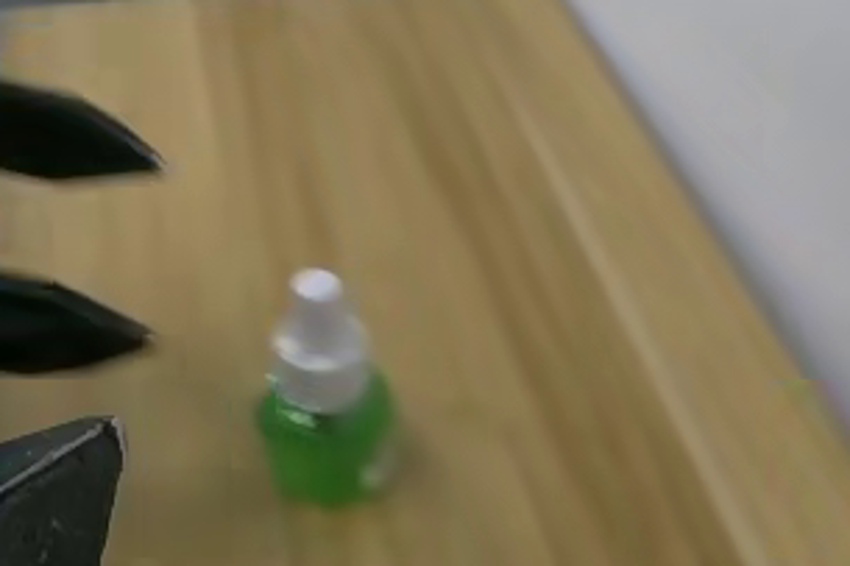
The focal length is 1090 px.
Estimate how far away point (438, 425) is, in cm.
36.7
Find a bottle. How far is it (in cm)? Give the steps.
Position in the image: (327, 405)
Edges: (268, 388), (385, 388)
Apparent size = 385 - 268 = 117 px
Actual size ~ 3.6 cm
Depth = focal length * actual size / apparent size = 1090 * 3.6 / 117 = 33.5 cm
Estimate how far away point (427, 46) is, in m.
0.53
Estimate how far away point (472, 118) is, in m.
0.49
